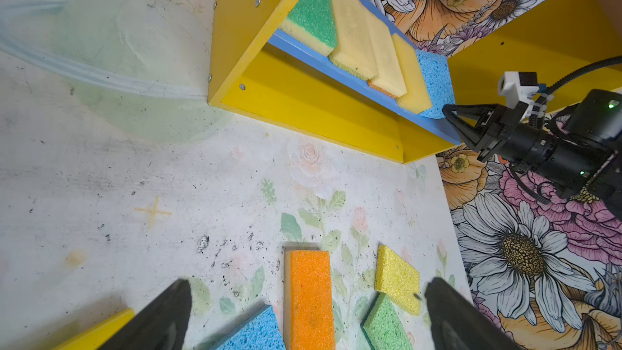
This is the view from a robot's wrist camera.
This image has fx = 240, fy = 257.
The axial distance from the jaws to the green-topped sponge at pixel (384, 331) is 163 mm.
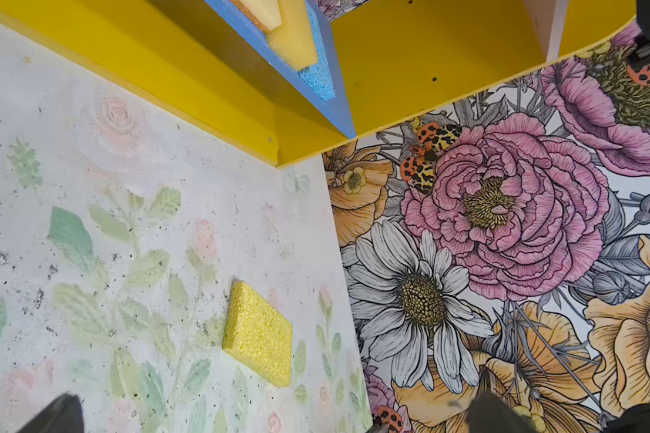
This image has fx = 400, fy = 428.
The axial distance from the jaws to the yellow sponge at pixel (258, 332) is 284 mm.
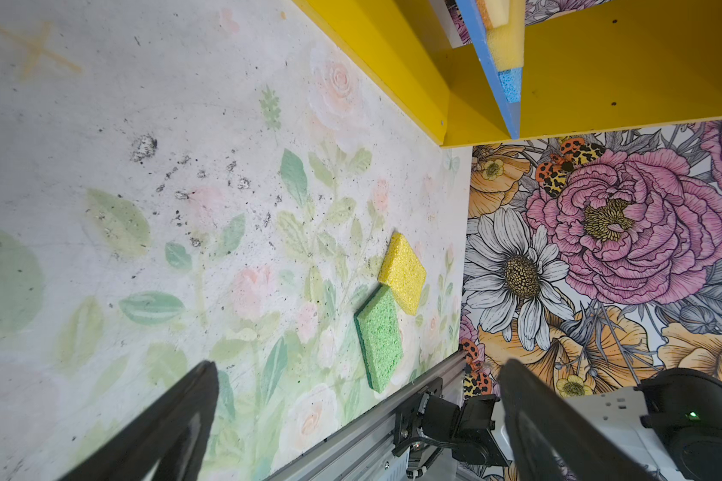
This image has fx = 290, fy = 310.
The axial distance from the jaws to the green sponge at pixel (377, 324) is 215 mm.
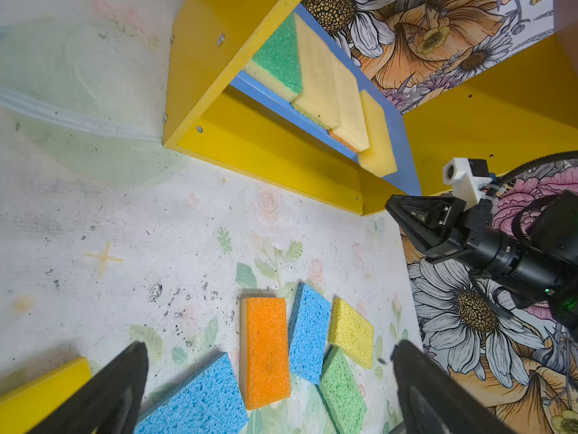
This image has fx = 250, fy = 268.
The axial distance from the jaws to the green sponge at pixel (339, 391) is 176 mm.
